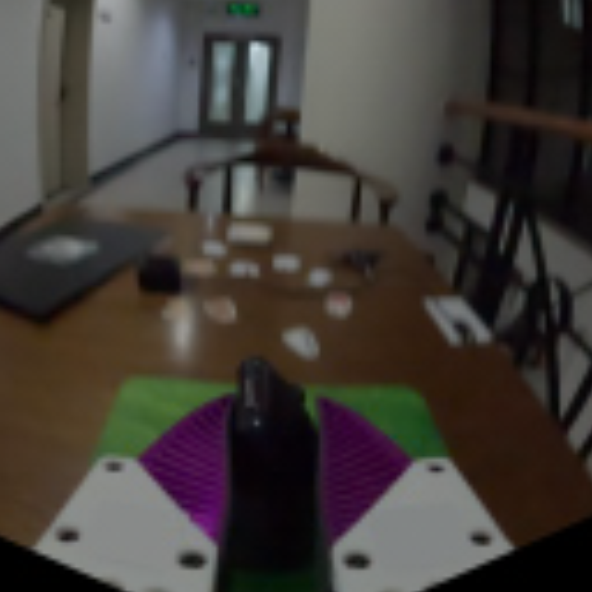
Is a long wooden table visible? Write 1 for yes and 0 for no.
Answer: 1
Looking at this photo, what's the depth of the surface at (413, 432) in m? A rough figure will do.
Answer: 0.3 meters
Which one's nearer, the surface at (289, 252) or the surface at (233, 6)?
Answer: the surface at (289, 252)
